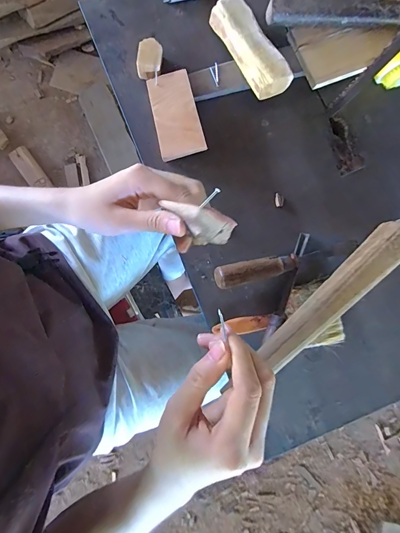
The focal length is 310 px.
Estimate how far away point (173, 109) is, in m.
0.489
